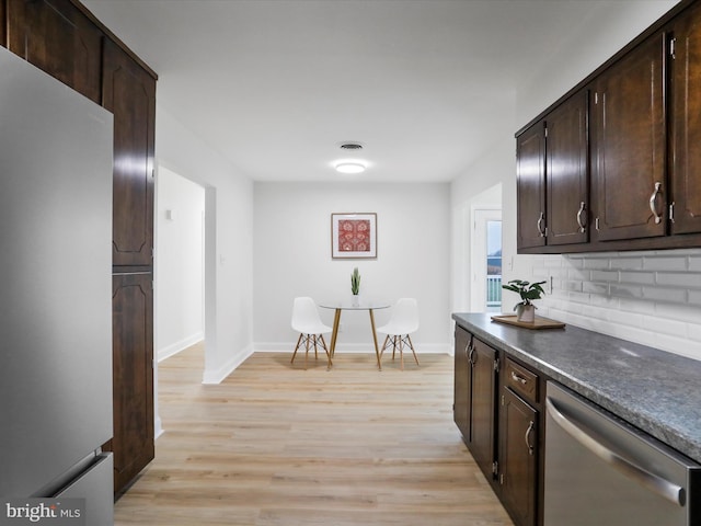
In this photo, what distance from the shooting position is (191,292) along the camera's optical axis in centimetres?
617

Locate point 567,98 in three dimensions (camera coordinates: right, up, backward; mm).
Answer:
(1036, 786, -1952)

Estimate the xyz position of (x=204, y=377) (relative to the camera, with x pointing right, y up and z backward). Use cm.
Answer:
(-150, -118, -421)

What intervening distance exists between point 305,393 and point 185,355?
2.37 m

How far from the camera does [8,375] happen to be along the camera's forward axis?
83 centimetres

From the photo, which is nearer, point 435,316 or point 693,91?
point 693,91

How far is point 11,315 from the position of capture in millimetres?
832

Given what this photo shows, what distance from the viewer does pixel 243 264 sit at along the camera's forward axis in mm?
5238

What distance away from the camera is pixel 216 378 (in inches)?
165

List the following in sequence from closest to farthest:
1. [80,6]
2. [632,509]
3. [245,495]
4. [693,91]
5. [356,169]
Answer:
[632,509], [693,91], [80,6], [245,495], [356,169]

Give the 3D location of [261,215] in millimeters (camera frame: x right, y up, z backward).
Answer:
(-1244, 664, -5707)

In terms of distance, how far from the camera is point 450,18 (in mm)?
1877

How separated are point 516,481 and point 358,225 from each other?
13.8 ft

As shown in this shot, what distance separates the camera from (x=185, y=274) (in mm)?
5996

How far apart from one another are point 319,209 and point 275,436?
341 centimetres

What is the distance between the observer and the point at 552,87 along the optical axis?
88.6 inches

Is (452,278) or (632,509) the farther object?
(452,278)

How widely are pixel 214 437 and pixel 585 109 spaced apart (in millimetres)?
2992

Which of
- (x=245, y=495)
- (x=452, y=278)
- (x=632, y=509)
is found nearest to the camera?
(x=632, y=509)

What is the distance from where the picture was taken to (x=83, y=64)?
1822 millimetres

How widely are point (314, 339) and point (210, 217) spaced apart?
196 cm

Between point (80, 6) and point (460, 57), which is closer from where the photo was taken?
point (80, 6)

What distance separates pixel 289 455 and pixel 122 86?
236 centimetres
